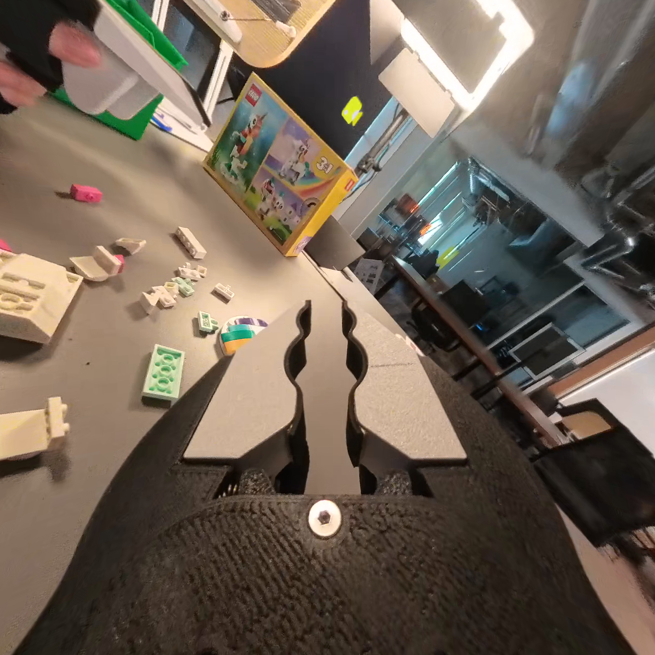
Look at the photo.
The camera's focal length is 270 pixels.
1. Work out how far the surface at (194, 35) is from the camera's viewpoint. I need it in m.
Around 1.878 m
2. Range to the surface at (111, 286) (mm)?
Around 167 mm
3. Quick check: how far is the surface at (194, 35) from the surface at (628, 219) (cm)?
Around 505.2 cm
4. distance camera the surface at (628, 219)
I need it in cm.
Around 350.0 cm
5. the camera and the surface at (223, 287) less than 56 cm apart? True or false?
True
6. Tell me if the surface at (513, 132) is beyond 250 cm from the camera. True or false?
True
